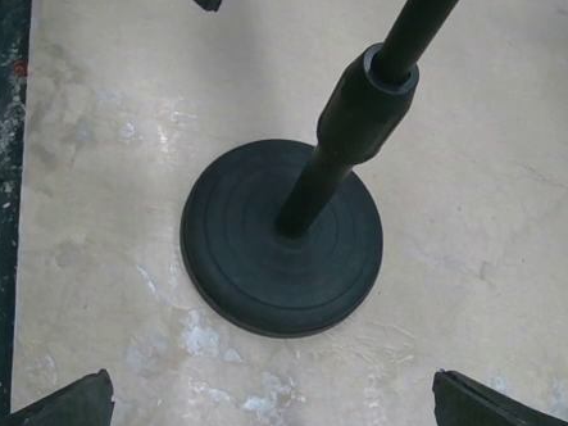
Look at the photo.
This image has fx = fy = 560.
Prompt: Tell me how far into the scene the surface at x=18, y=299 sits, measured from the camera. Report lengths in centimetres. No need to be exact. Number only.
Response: 26

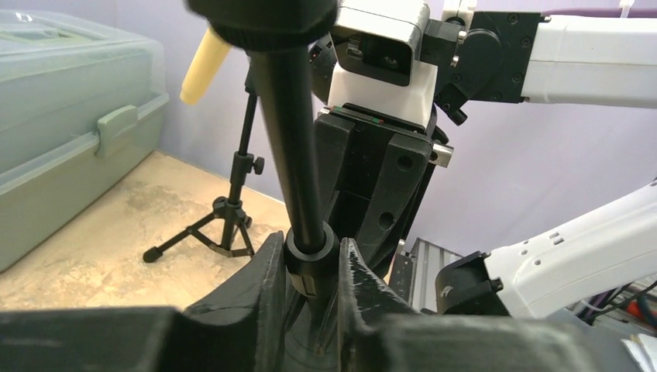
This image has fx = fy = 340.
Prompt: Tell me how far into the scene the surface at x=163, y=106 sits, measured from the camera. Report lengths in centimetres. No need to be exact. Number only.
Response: 64

